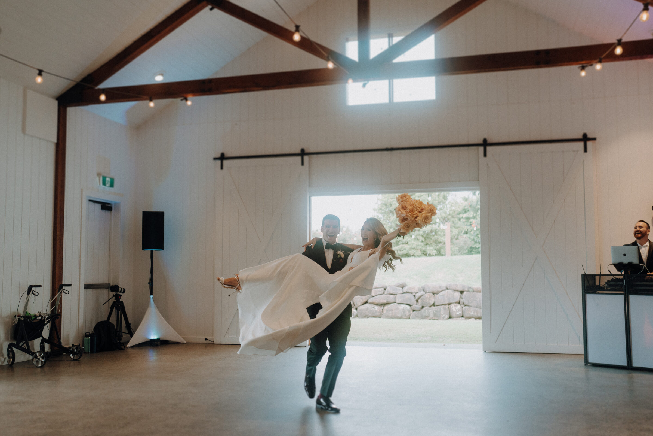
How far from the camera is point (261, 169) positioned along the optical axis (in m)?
8.38

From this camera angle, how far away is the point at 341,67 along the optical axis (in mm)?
6367

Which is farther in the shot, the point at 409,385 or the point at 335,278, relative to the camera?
the point at 409,385

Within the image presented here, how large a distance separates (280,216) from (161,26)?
326 centimetres

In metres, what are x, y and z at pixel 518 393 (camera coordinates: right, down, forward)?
(1.82, 1.65, 4.81)

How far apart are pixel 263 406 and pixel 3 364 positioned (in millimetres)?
3955

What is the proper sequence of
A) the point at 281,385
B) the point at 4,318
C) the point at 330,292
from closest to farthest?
1. the point at 330,292
2. the point at 281,385
3. the point at 4,318

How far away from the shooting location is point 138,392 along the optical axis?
4828 millimetres

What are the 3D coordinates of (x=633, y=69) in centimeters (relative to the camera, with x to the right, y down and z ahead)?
(443, -214, 734)

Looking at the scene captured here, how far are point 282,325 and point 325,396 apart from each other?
69 cm

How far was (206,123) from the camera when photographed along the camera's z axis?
342 inches

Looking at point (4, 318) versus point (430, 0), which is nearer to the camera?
point (4, 318)

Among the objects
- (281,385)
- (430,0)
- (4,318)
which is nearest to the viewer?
(281,385)

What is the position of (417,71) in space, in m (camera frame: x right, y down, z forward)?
(1.18, -1.89, 6.59)

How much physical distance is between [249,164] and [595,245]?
539 cm

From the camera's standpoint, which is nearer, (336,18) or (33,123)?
(33,123)

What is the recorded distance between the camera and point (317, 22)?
8.38m

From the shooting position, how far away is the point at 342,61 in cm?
639

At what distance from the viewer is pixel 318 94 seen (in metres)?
8.30

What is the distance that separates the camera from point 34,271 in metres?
6.81

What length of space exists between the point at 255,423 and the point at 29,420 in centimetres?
177

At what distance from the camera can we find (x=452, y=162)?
777 cm

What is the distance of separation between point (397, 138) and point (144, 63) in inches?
158
